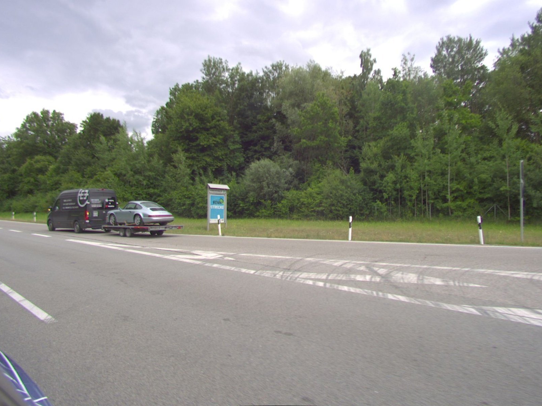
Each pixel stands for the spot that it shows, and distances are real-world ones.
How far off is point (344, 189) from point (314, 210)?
3832 mm

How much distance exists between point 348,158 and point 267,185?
48.3ft

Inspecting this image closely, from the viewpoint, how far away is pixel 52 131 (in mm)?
69834

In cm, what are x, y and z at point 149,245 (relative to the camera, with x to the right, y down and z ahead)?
(-468, 160, 1319)

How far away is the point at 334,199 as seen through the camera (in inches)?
1251

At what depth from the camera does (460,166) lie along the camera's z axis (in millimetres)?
27959

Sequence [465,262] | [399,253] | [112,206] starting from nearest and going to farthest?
[465,262]
[399,253]
[112,206]

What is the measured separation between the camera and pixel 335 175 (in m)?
31.6

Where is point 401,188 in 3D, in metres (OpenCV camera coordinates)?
(11.82, -1.23, 30.20)

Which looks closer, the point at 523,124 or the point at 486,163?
the point at 486,163

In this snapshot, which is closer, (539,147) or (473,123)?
(539,147)

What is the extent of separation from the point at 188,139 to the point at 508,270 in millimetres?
43472

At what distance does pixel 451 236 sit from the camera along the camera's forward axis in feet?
56.5

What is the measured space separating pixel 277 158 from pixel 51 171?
39209 mm

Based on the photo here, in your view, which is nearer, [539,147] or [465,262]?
[465,262]

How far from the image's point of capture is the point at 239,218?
126 feet

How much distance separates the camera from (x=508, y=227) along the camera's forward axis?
23.9 meters

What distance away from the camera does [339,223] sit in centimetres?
2839

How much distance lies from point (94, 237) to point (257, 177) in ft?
67.4

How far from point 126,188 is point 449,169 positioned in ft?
125

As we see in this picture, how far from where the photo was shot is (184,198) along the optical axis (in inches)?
1621

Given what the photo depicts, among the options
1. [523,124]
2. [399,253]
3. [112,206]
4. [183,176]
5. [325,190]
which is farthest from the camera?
[183,176]

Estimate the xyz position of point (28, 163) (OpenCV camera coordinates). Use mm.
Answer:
(-43090, -6764, 61349)
